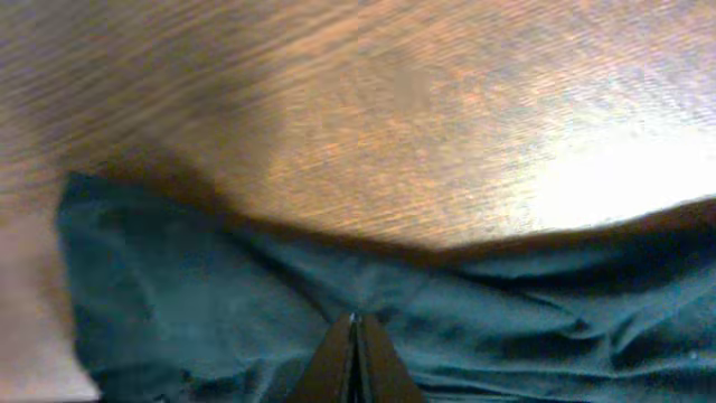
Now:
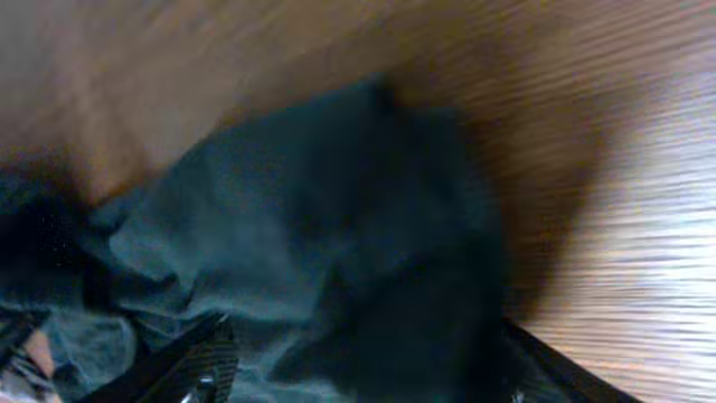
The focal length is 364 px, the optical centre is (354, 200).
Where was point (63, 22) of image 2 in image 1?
[175, 43]
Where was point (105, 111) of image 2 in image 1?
[198, 119]
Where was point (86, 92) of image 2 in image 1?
[179, 103]
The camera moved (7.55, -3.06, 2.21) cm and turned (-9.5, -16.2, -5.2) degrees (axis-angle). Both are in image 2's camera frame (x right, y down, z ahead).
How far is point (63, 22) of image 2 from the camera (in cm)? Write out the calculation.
Same point in image 1: (175, 43)
Lens distortion: small
Corrected for the turn = (175, 43) rotated by (9.5, 16.2, 5.2) degrees = (297, -28)
Parallax in x = 297 - 63 = 234 px
Pixels from centre = 297 - 354 = -57 px
Depth = (focal length * move right - pixels from centre * move ahead) / parallax = (364 * 7.55 - (-57) * 2.21) / 234 = (2748.2 - (-125.97)) / 234 = 2874.17 / 234 = 12.3 cm
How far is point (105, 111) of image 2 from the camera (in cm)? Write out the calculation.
Same point in image 1: (198, 119)
Lens distortion: small
Corrected for the turn = (198, 119) rotated by (9.5, 16.2, 5.2) degrees = (315, 52)
Parallax in x = 315 - 105 = 210 px
Pixels from centre = 315 - 354 = -39 px
Depth = (focal length * move right - pixels from centre * move ahead) / parallax = (364 * 7.55 - (-39) * 2.21) / 210 = (2748.2 - (-86.19)) / 210 = 2834.39 / 210 = 13.5 cm
